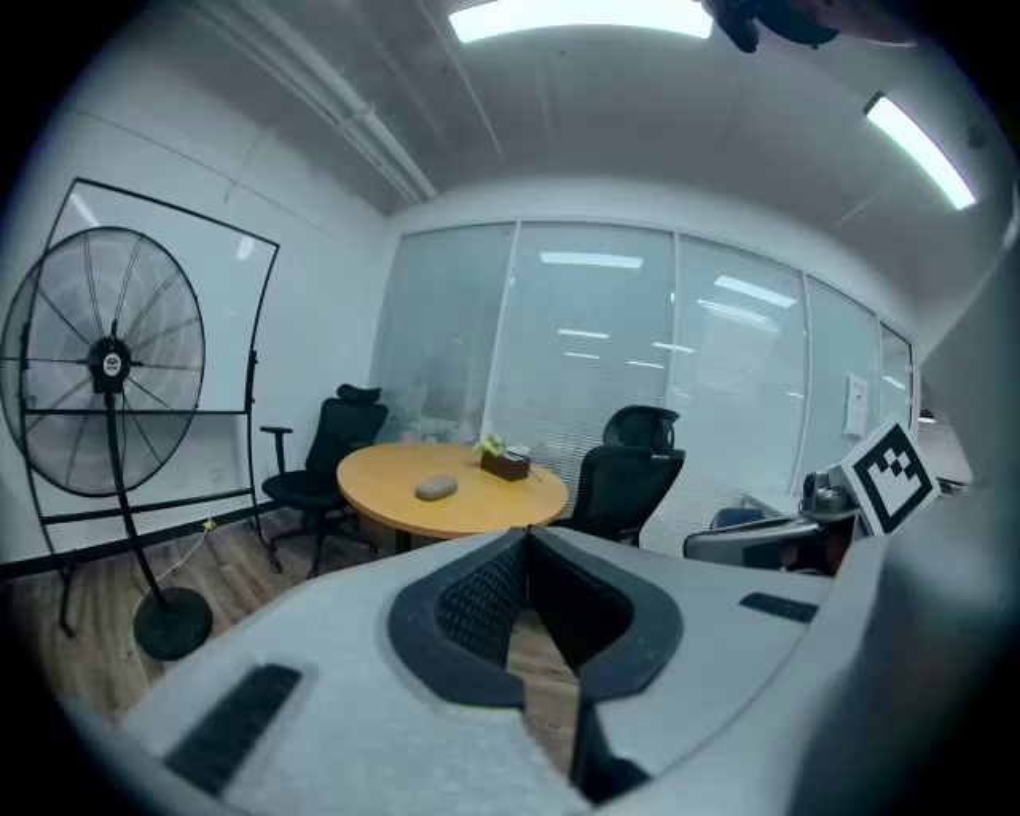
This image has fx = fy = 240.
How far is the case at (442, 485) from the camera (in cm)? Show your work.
Real size: about 14.7 cm
Opposite edges: (414, 493), (458, 482)
Size in the image = sqrt((458 - 414)^2 + (493 - 482)^2) = 45 px
Depth = focal length * real size / size in the image = 240 * 14.7 / 45 = 78.4 cm
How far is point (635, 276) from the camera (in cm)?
130.0
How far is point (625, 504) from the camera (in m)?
0.828
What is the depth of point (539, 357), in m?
1.466
